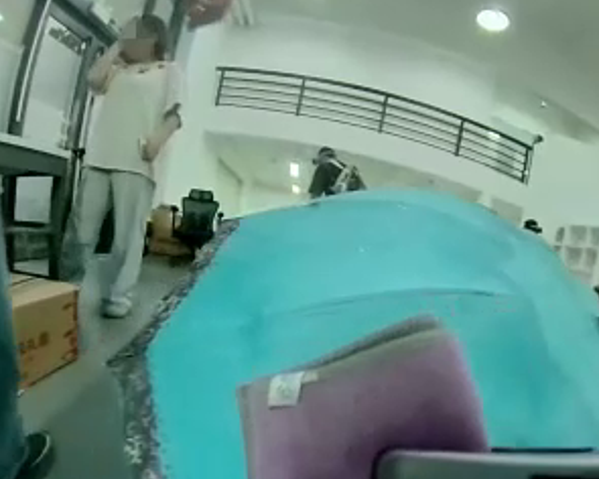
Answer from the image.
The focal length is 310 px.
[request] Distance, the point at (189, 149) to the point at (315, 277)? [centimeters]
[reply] 554.0 cm
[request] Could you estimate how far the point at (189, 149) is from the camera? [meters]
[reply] 5.255 m
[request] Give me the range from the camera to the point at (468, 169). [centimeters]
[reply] 569.9 cm
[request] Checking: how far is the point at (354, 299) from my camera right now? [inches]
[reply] 9.9 in
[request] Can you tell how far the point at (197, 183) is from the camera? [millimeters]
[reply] 5871 mm
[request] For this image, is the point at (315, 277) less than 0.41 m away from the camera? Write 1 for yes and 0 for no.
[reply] 1
